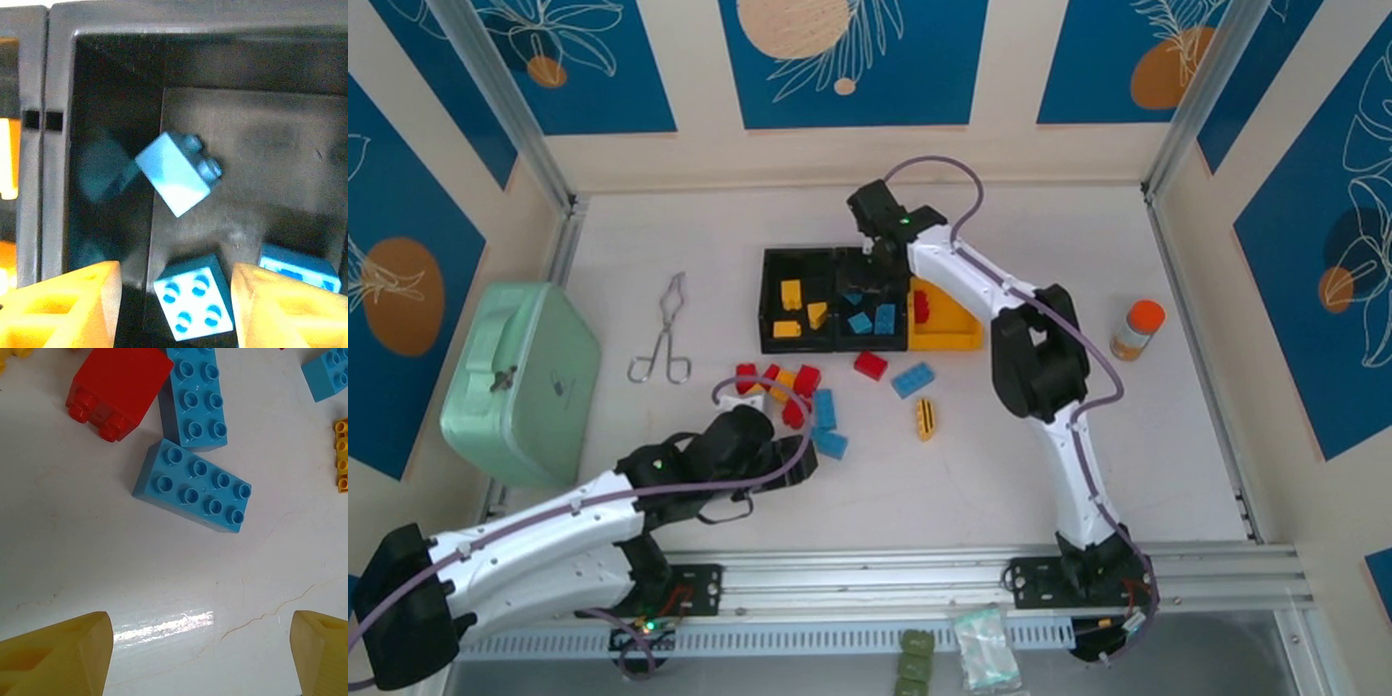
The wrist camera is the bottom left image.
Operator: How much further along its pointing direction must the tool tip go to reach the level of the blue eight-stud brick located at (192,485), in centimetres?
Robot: Approximately 8.0 centimetres.
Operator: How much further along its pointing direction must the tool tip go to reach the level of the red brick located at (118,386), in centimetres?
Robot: Approximately 6.8 centimetres.
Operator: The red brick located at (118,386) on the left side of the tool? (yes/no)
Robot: yes
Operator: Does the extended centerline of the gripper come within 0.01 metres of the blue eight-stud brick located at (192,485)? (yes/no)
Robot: no
